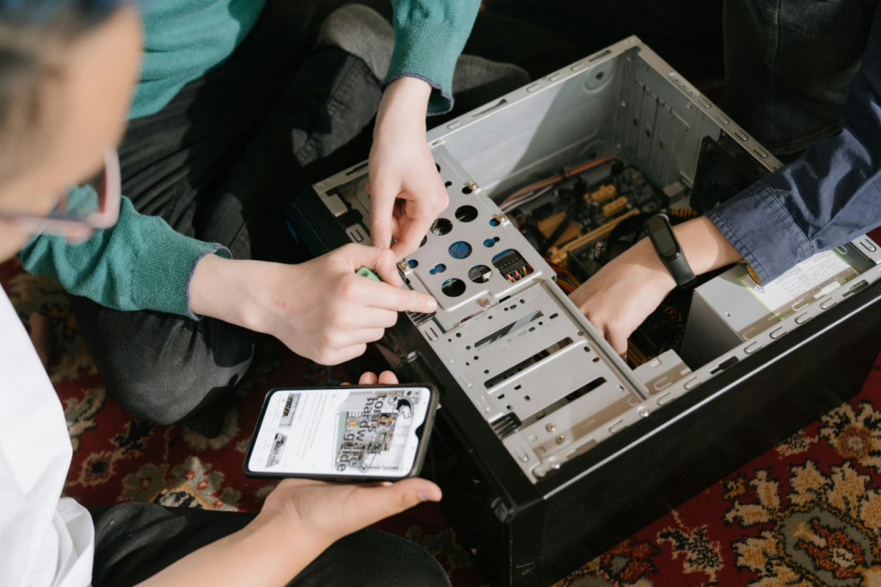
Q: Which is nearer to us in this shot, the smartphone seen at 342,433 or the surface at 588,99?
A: the smartphone seen at 342,433
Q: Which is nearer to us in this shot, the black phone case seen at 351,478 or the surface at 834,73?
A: the black phone case seen at 351,478
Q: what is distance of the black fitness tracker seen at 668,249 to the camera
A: around 1008 mm
